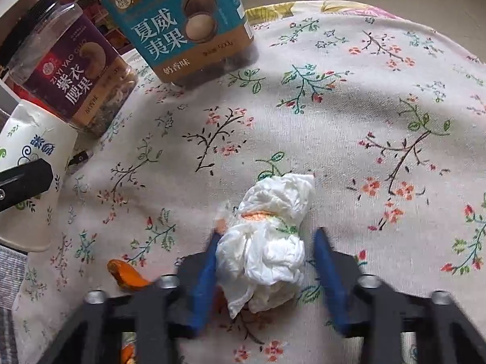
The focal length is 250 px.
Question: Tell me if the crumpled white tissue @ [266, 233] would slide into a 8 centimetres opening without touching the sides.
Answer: Yes

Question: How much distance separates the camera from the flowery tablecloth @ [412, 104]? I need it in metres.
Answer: 0.135

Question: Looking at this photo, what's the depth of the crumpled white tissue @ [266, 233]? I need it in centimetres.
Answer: 10.0

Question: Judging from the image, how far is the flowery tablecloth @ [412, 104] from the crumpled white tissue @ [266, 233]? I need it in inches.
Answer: 4.7

